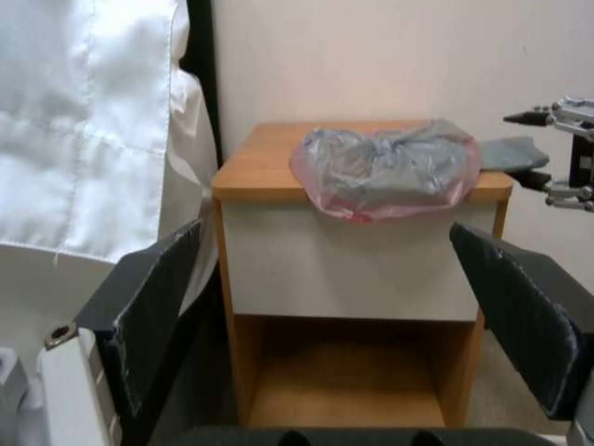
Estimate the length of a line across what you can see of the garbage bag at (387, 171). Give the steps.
True size ≈ 23.3 cm
Endpoints: (296, 178), (480, 165)
Size in the image = √((480 − 296)² + (178 − 165)²) = 184 px
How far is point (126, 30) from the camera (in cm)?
13.6
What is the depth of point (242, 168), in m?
0.445
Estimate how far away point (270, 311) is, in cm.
45.5
